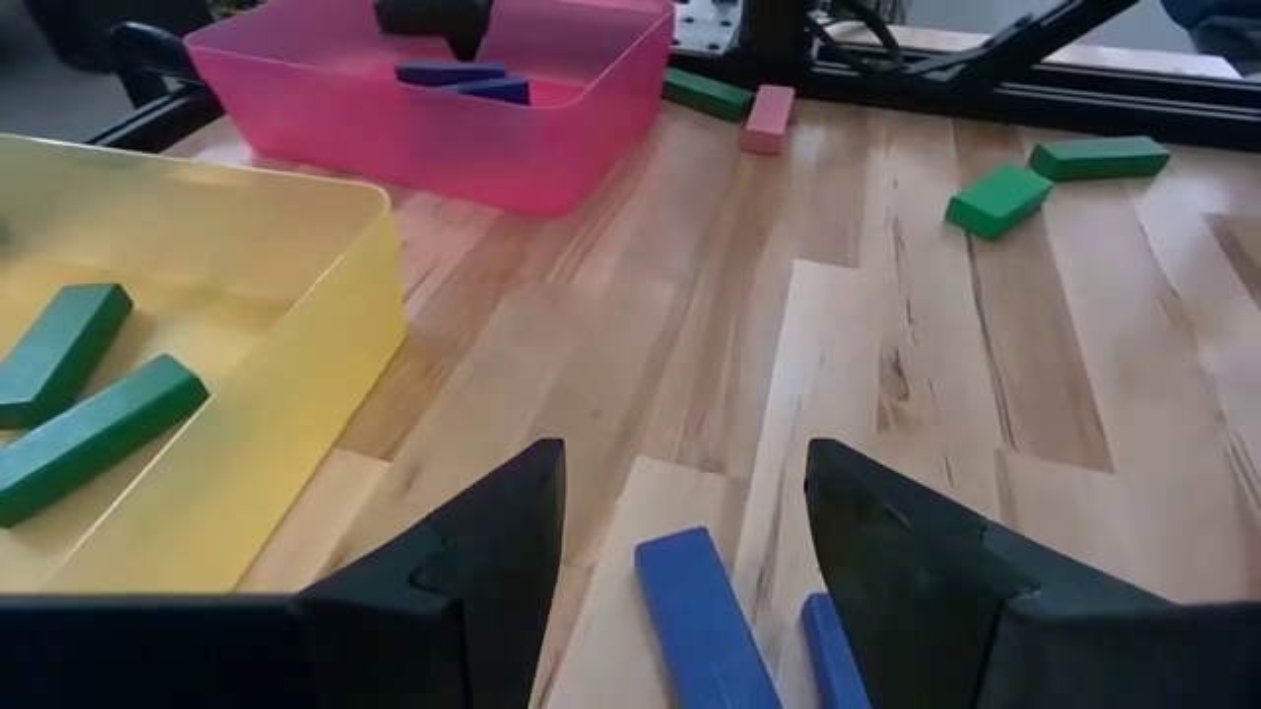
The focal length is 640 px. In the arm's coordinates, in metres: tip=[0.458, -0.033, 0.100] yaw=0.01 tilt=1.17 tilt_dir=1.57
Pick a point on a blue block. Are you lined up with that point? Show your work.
Blue block: at (720, 676)
Going straight down, the gripper lands at: (672, 683)
Offset right in the picture ≈ 0.013 m
Offset up in the picture ≈ 0.002 m
Picture right, in the arm's axes = (cos(yaw), sin(yaw)) = (cos(0.01), sin(0.01)) = (1.000, 0.010)
Picture up, in the arm's axes = (-sin(yaw), cos(yaw)) = (-0.010, 1.000)
Move = offset right · picture right + offset up · picture up = 0.013 · (1.000, 0.010) + 0.002 · (-0.010, 1.000) = (0.013, 0.002) m
Goal = tip + move = (0.458, -0.033) + (0.013, 0.002) = (0.471, -0.031) m
Distance to move = √(0.013² + 0.002²) = 0.013 m
Lined up (within 0.02 m)? 0.013 < 0.02, so yes
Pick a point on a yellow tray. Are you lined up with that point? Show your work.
Yellow tray: at (247, 253)
Going straight down, the gripper lands at: (672, 683)
Offset right in the picture ≈ -0.189 m
Offset up in the picture ≈ 0.182 m
Picture right, in the arm's axes = (cos(yaw), sin(yaw)) = (cos(0.01), sin(0.01)) = (1.000, 0.010)
Picture up, in the arm's axes = (-sin(yaw), cos(yaw)) = (-0.010, 1.000)
Move = offset right · picture right + offset up · picture up = -0.189 · (1.000, 0.010) + 0.182 · (-0.010, 1.000) = (-0.191, 0.180) m
Goal = tip + move = (0.458, -0.033) + (-0.191, 0.180) = (0.267, 0.147) m
Distance to move = √((-0.191)² + 0.180²) = 0.262 m
Lined up (within 0.02 m)? 0.262 ≥ 0.02, so no
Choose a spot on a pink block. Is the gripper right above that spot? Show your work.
Pink block: at (773, 105)
Going straight down, the gripper lands at: (672, 683)
Offset right in the picture ≈ 0.084 m
Offset up in the picture ≈ 0.365 m
Picture right, in the arm's axes = (cos(yaw), sin(yaw)) = (cos(0.01), sin(0.01)) = (1.000, 0.010)
Picture up, in the arm's axes = (-sin(yaw), cos(yaw)) = (-0.010, 1.000)
Move = offset right · picture right + offset up · picture up = 0.084 · (1.000, 0.010) + 0.365 · (-0.010, 1.000) = (0.080, 0.366) m
Goal = tip + move = (0.458, -0.033) + (0.080, 0.366) = (0.538, 0.333) m
Distance to move = √(0.080² + 0.366²) = 0.375 m
Lined up (within 0.02 m)? 0.375 ≥ 0.02, so no
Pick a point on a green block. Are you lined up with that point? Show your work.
Green block: at (75, 446)
Going straight down, the gripper lands at: (672, 683)
Offset right in the picture ≈ -0.210 m
Offset up in the picture ≈ 0.079 m
Picture right, in the arm's axes = (cos(yaw), sin(yaw)) = (cos(0.01), sin(0.01)) = (1.000, 0.010)
Picture up, in the arm's axes = (-sin(yaw), cos(yaw)) = (-0.010, 1.000)
Move = offset right · picture right + offset up · picture up = -0.210 · (1.000, 0.010) + 0.079 · (-0.010, 1.000) = (-0.211, 0.077) m
Goal = tip + move = (0.458, -0.033) + (-0.211, 0.077) = (0.247, 0.044) m
Distance to move = √((-0.211)² + 0.077²) = 0.225 m
Lined up (within 0.02 m)? 0.225 ≥ 0.02, so no
